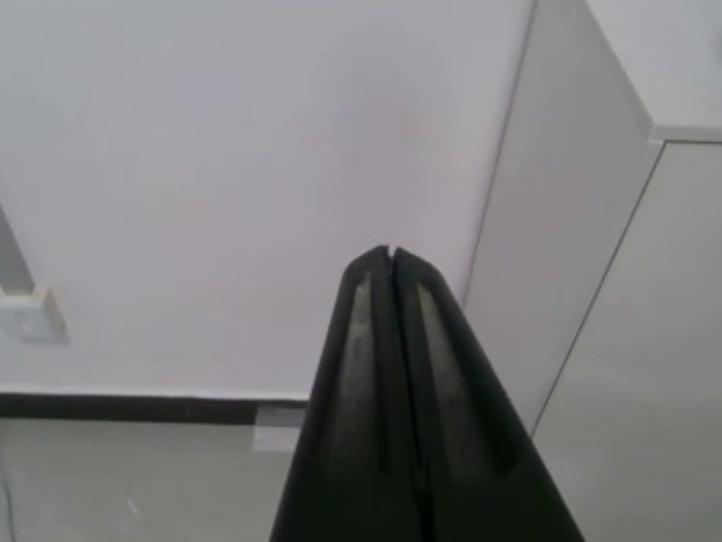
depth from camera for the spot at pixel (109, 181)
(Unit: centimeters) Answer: Roughly 61.1 cm
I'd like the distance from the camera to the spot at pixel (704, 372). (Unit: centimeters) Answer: Roughly 44.6 cm
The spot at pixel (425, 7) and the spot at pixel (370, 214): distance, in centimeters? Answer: Roughly 20.2 cm
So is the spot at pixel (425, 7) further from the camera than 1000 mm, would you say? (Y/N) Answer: N
